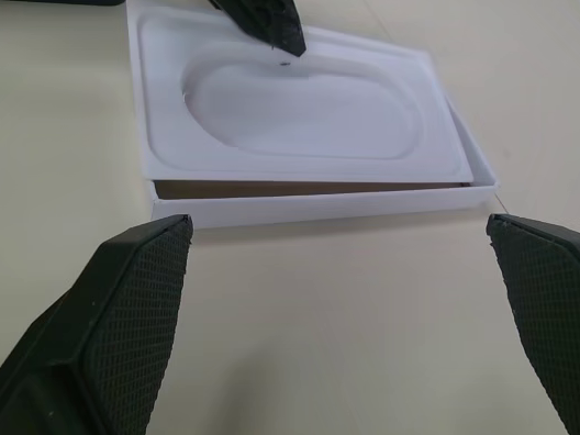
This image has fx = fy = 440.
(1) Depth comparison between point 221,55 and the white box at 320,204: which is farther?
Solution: point 221,55
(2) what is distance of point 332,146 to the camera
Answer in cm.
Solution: 21.4
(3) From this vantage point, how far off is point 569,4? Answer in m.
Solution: 0.465
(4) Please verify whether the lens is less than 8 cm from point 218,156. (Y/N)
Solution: N
